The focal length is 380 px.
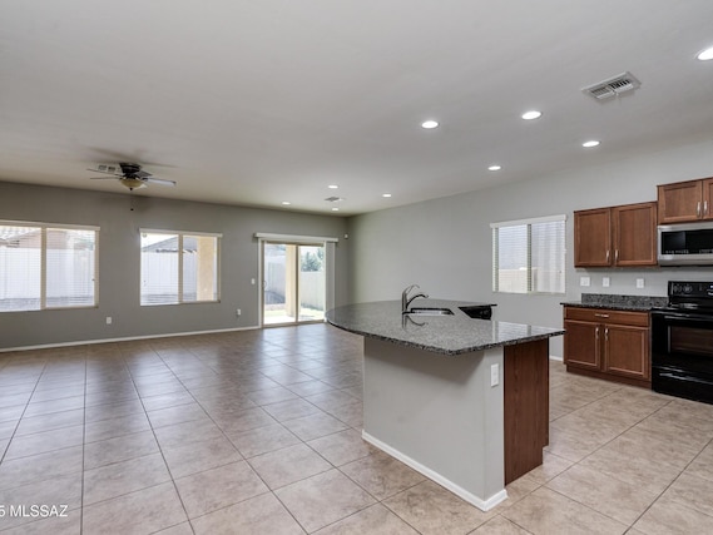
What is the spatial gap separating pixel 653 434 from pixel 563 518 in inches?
63.6

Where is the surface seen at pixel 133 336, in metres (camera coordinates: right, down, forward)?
(-4.22, 1.31, 7.27)

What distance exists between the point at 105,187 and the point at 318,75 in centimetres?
550

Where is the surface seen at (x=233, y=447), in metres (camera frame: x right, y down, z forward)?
(-0.92, 1.36, 2.88)

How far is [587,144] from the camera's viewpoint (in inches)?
164

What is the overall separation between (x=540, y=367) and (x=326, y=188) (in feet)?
15.7

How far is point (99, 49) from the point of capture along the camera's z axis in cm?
243

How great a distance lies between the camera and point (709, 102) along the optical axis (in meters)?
3.10

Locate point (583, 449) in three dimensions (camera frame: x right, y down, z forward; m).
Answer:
(1.66, 1.33, 2.78)

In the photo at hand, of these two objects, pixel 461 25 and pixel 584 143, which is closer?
pixel 461 25

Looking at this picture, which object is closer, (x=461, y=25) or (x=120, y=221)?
(x=461, y=25)

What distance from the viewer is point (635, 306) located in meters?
4.29

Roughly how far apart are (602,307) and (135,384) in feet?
18.1

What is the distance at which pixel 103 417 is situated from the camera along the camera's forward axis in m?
3.50

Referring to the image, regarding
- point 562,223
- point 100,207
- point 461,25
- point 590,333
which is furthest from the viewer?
point 100,207

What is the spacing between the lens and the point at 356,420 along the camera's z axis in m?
3.37

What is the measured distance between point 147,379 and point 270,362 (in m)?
1.54

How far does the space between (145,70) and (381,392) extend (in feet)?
9.34

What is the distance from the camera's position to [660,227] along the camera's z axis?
4183 millimetres

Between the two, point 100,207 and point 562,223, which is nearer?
point 562,223

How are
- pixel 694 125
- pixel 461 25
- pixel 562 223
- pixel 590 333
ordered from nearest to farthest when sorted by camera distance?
1. pixel 461 25
2. pixel 694 125
3. pixel 590 333
4. pixel 562 223

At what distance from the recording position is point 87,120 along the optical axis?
3595 mm

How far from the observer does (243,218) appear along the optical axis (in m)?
8.45
